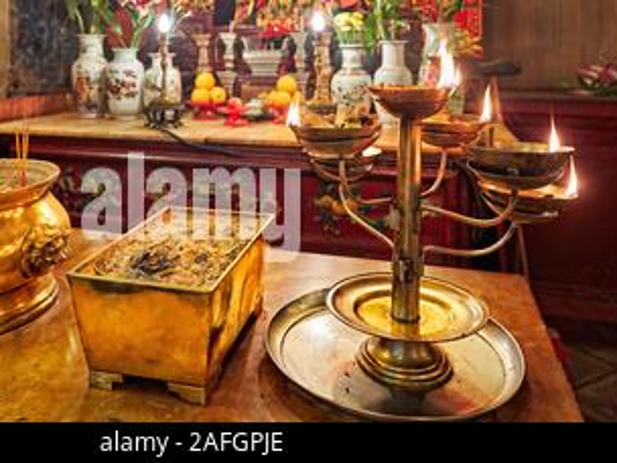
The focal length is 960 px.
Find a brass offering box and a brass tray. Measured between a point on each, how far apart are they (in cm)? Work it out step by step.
Brass offering box: at (169, 311), depth ≈ 120.2 cm
Brass tray: at (368, 399), depth ≈ 121.3 cm
Gap in the image plane ≈ 27.5 cm
Depth gap = 121.3 - 120.2 = 1.1 cm
Total distance = sqrt(gap in the image plane^2 + depth gap^2) = sqrt(27.5^2 + 1.1^2) = 27.5 cm
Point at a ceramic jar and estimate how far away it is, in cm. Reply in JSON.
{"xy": [392, 72], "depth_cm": 291.1}
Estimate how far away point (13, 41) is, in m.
3.195
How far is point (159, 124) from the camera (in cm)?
297.5
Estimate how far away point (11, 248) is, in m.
1.421
